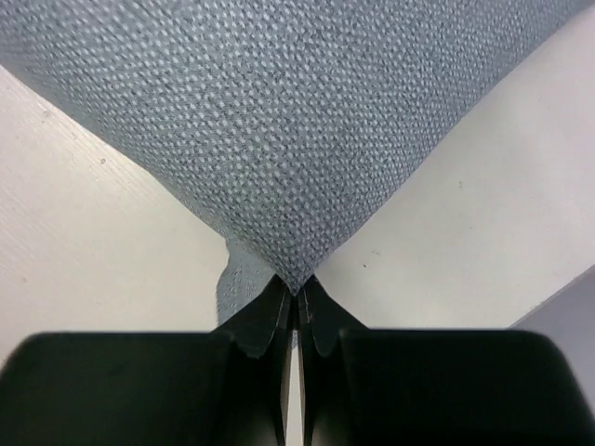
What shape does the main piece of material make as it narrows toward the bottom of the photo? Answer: A downward-pointing triangle, or V
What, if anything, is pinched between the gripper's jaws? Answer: Corner of a grey textured cloth
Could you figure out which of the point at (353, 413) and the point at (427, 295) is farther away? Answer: the point at (427, 295)
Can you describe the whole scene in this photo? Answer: A black two-jaw gripper at the bottom of the view is pinching a piece of grey, textured fabric. The fabric spreads out toward the top of the photo above a pale, off-white surface. A plain greyish area shows at the lower right edge.
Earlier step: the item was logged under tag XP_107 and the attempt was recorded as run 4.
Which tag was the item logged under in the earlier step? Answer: XP_107
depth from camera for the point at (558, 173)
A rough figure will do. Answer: roughly 35 centimeters
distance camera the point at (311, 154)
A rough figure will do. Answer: roughly 14 centimeters
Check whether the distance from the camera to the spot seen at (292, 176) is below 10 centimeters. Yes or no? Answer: no
